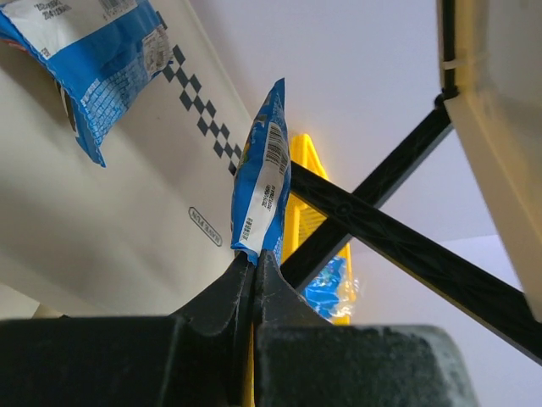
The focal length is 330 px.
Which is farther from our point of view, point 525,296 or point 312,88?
point 312,88

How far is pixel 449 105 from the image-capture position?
11.21 inches

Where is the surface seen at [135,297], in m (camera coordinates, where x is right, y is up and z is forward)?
(-0.069, -0.045, 0.161)

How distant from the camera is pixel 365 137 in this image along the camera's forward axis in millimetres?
538

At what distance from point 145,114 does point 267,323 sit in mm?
167

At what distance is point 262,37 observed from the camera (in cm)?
42.3

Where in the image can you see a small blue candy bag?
(262, 183)

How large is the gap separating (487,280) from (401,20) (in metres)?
0.34

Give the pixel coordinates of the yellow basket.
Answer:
(298, 222)

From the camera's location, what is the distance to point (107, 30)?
14.4 centimetres

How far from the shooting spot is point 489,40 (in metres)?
0.22

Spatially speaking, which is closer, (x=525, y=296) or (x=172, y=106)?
(x=525, y=296)

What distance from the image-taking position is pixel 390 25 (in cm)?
40.1

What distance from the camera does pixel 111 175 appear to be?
6.44 inches

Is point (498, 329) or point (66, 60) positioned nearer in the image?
point (66, 60)

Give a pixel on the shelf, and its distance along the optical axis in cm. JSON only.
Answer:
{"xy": [127, 212], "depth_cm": 16.8}

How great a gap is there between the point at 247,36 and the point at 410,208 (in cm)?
44.8

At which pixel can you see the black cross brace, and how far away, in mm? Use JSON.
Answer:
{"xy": [398, 237], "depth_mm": 229}

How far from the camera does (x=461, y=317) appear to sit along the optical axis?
62.1 centimetres

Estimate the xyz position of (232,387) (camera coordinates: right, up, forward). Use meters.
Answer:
(-0.008, -0.034, 0.061)

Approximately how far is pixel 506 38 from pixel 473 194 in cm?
48.7
